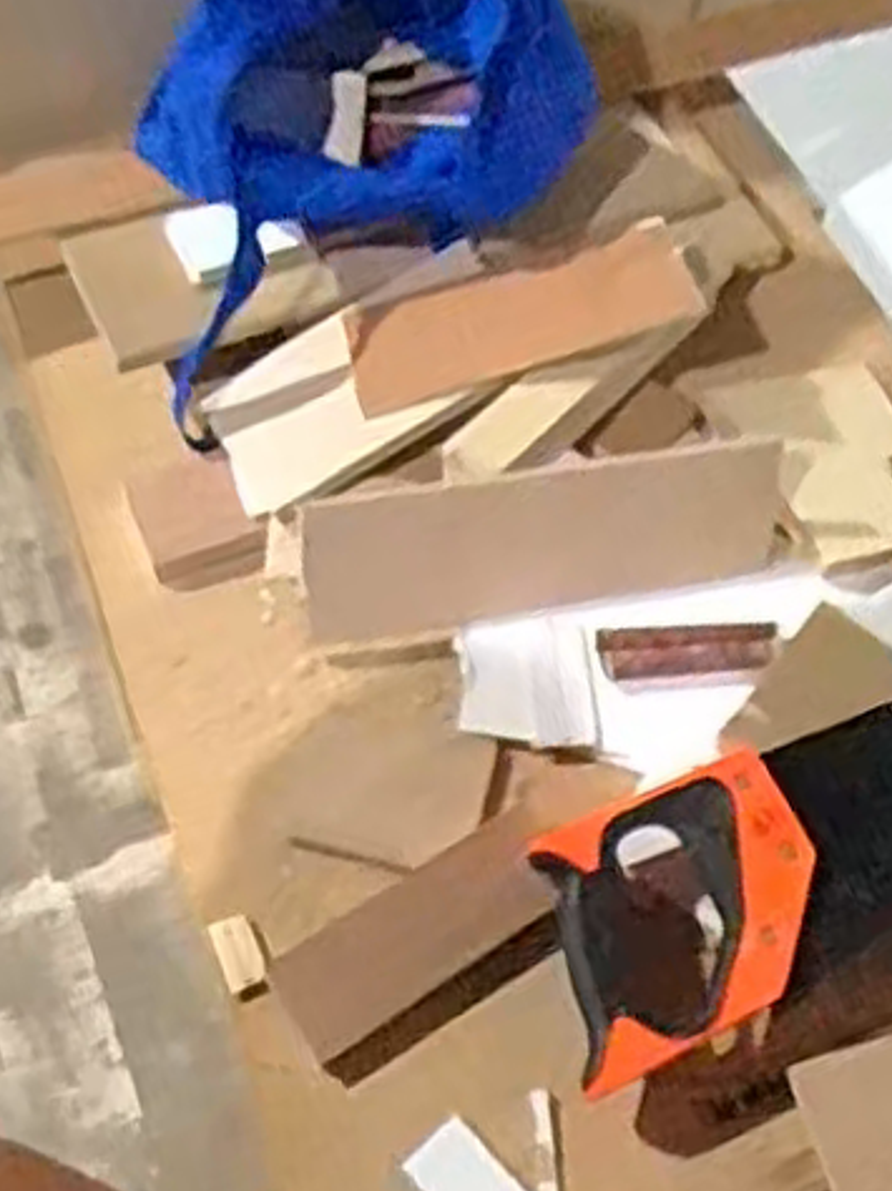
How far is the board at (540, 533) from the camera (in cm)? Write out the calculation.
Opposite edges: (300, 584), (782, 508)
True span ≈ 24.5 cm
Span in the image = √((782 − 300)² + (584 − 508)²) = 488 px
Focal length ≈ 1450 px
Distance from the camera = focal length × true span / span in the image = 1450 × 24.5 / 488 = 72.8 cm
